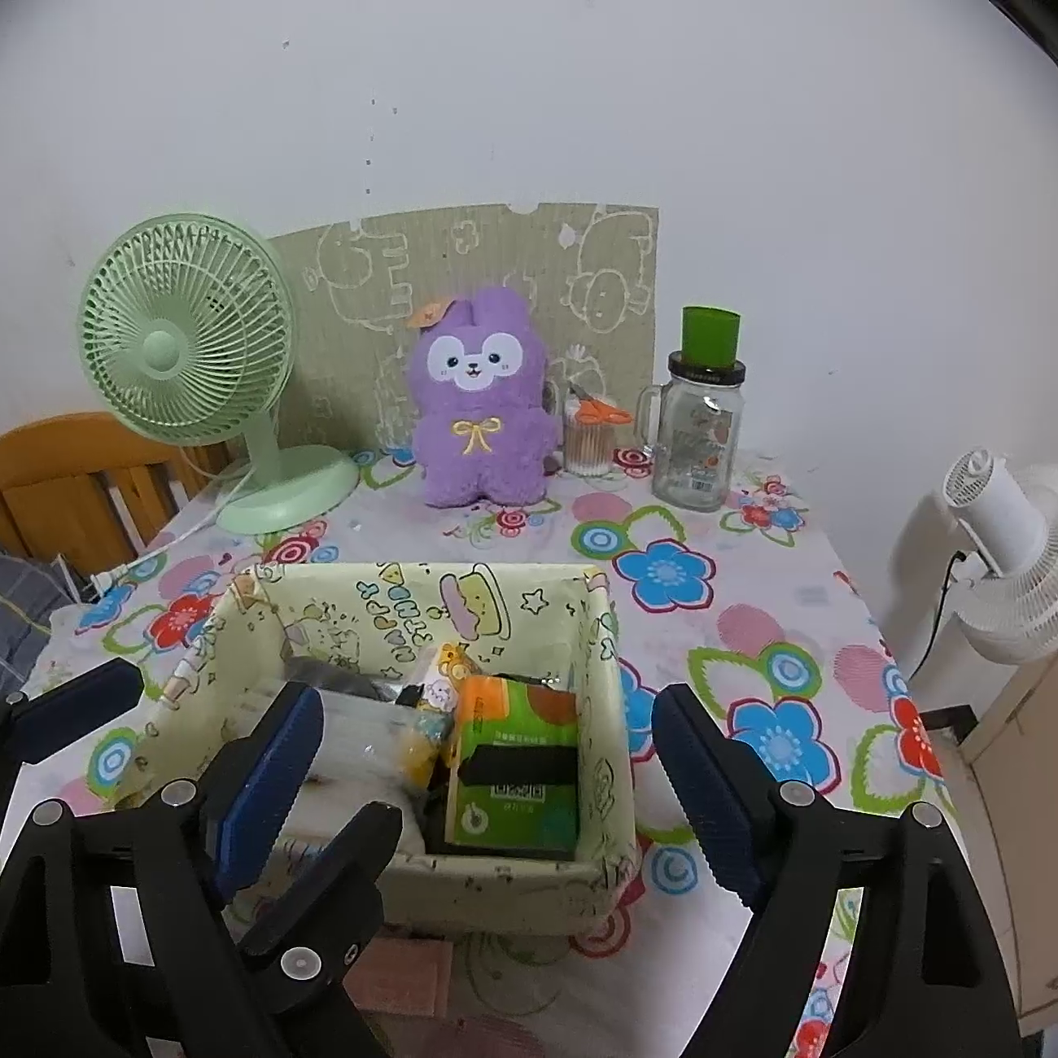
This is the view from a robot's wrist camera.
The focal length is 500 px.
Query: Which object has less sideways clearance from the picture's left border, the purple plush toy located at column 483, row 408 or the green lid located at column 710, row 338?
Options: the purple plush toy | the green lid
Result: the purple plush toy
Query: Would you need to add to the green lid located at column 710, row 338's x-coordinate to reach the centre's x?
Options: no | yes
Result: no
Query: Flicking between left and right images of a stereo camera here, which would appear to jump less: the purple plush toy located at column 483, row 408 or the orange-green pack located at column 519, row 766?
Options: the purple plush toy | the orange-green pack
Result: the purple plush toy
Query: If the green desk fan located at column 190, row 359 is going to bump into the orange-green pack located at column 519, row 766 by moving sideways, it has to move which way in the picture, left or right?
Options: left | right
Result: right
